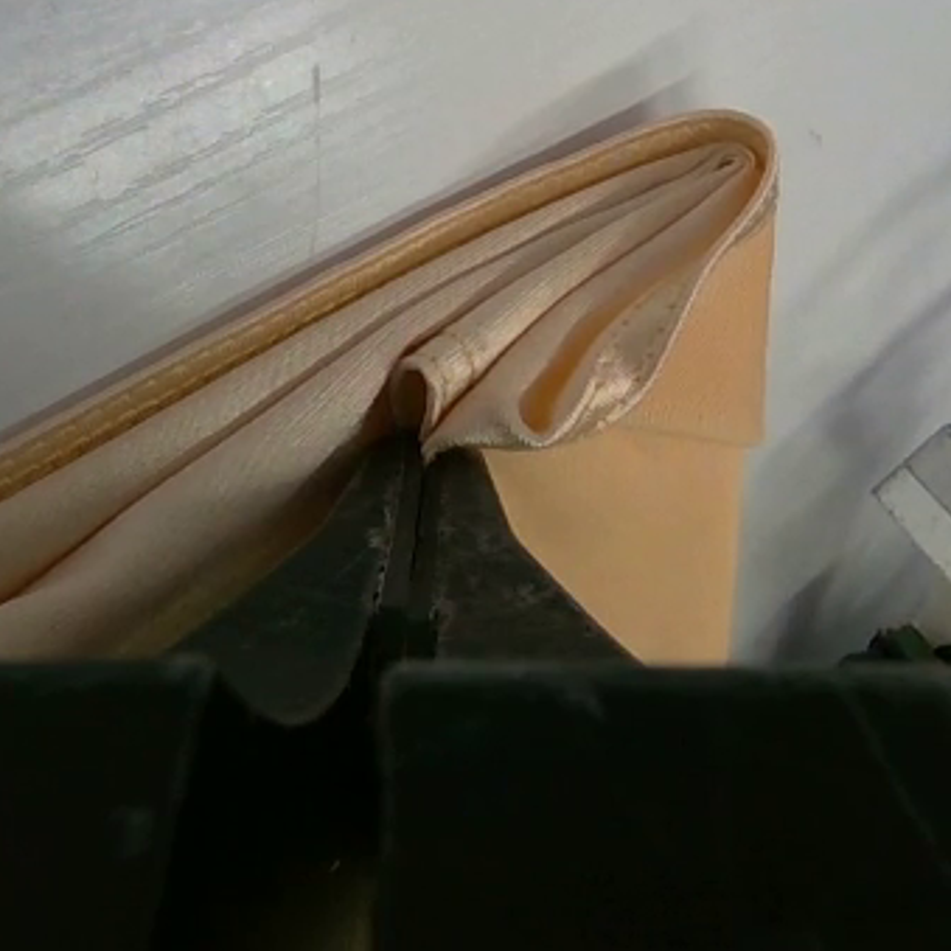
Camera view: the cloth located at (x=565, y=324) left or right of the gripper? right
How far past the fingertips, in the pointing direction, is the cloth, in centimeters? Leave out the unit. 1.3
